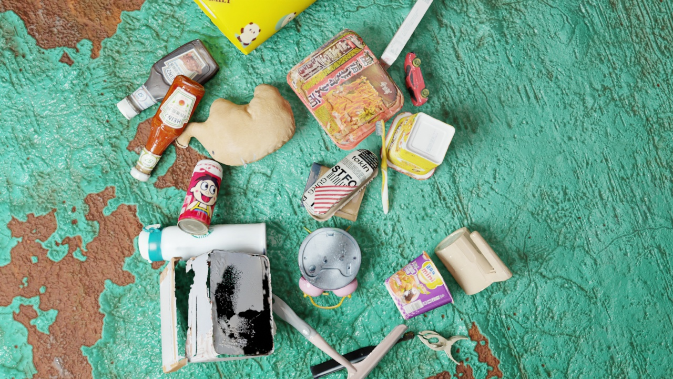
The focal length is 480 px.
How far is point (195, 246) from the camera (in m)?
0.848
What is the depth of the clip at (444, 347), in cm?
94.7
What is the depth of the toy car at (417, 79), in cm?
95.1
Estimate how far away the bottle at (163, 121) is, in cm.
87.6
